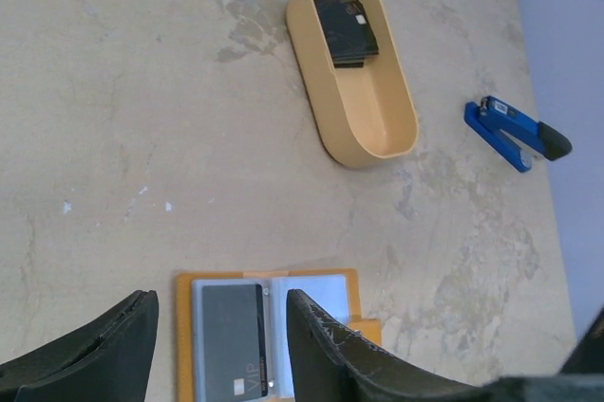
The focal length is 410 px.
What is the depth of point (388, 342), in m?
0.399
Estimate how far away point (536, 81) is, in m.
0.663
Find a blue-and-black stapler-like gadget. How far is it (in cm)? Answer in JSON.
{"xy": [515, 133], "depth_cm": 52.9}
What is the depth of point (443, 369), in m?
0.434
